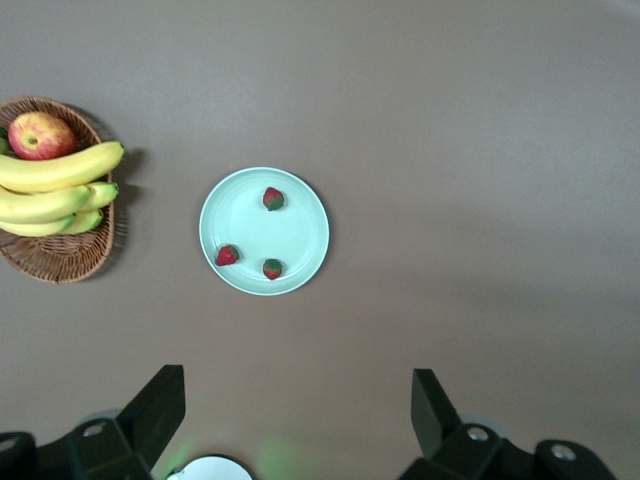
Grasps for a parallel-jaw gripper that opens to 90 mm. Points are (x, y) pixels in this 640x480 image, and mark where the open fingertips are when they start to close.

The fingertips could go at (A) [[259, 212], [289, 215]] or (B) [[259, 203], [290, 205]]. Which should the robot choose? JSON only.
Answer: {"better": "B", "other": "slips"}

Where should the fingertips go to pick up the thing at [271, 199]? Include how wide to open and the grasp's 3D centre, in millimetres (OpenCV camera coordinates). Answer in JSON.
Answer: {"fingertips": [[263, 182], [285, 213]], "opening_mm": 58, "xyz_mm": [-75, -71, 597]}

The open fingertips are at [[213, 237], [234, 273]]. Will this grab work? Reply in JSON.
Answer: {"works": false, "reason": "too_narrow"}

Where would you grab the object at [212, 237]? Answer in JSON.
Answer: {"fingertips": [[199, 247], [247, 249]]}

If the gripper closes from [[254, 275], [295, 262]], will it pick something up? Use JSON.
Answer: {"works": true}

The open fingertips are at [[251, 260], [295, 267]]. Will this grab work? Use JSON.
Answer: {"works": true}

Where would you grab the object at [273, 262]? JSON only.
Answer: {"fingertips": [[258, 258], [287, 274]]}

